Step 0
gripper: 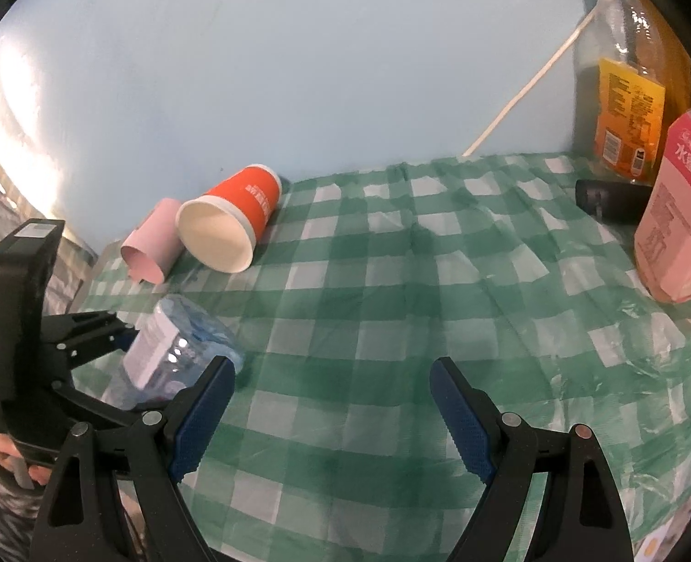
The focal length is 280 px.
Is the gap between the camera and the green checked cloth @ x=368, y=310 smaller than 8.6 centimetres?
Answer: nope
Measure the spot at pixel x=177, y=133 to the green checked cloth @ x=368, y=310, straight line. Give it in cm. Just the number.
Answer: 34.8
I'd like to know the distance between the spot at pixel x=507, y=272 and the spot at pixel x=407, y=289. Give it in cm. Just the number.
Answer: 7.7
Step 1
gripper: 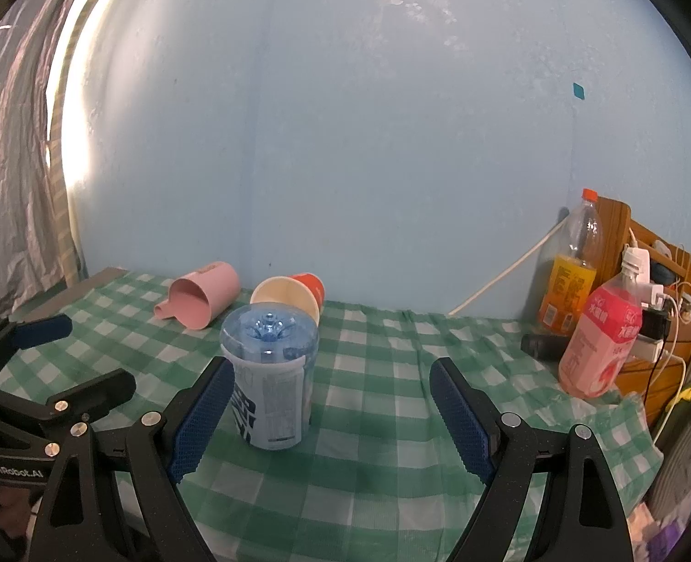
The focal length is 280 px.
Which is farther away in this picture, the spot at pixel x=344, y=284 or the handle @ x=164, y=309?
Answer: spot at pixel x=344, y=284
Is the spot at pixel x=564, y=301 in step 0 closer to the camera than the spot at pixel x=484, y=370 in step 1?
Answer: yep
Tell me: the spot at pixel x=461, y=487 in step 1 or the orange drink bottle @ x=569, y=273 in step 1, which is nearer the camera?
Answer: spot at pixel x=461, y=487 in step 1
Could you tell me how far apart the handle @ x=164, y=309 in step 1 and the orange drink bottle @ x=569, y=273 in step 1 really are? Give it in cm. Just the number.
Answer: 62.0
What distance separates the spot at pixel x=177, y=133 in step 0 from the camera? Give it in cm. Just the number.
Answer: 30.1
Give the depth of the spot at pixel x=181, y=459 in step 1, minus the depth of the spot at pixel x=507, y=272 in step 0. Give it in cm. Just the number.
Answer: -12.5
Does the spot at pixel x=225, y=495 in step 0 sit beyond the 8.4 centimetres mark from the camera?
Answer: yep
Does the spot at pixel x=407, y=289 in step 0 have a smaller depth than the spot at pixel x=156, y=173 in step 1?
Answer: yep
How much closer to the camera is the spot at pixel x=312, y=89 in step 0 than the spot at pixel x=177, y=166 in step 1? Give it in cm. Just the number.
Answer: 16.0
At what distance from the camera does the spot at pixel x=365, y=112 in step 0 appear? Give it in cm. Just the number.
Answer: 27.5
